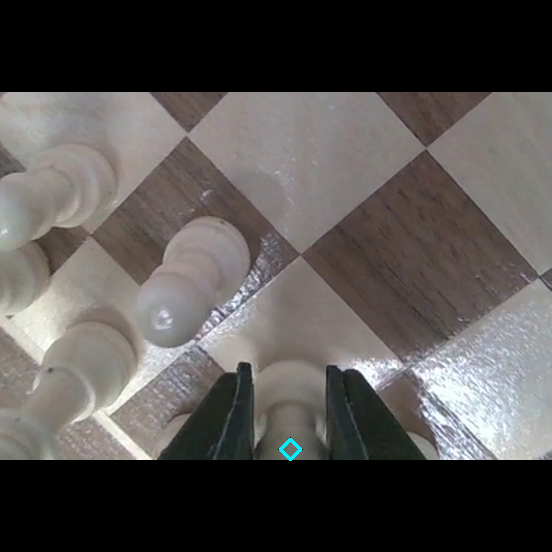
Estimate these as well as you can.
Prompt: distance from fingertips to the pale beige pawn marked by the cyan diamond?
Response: About 1.1 cm straight-line.

